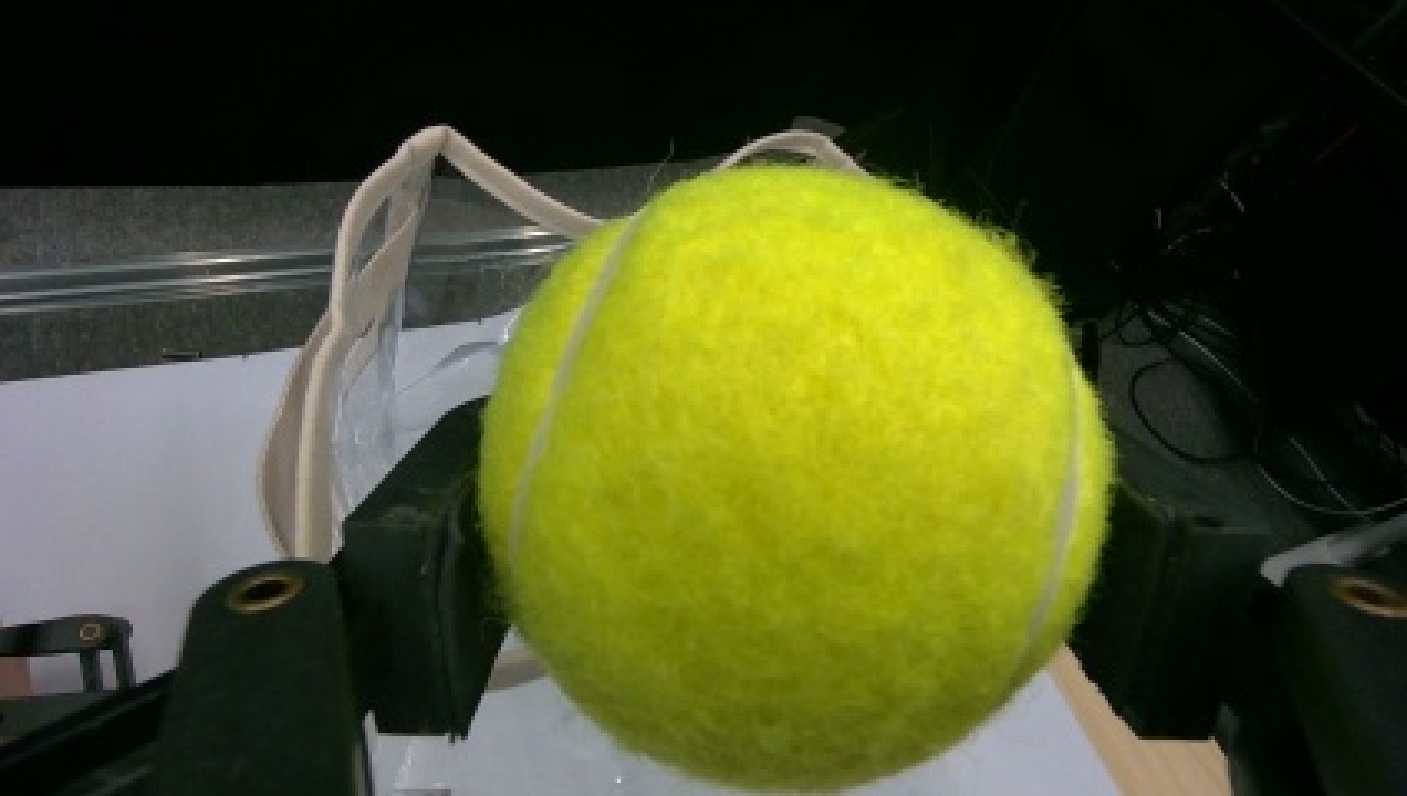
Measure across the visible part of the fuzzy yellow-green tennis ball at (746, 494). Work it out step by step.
True size ≈ 5.9 cm
Endpoints: (506, 595), (1072, 358)
Apparent size = √((1072 - 506)² + (595 - 358)²) = 614 px
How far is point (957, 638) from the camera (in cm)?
6.1
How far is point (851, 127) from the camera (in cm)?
141.6
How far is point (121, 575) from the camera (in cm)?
31.8
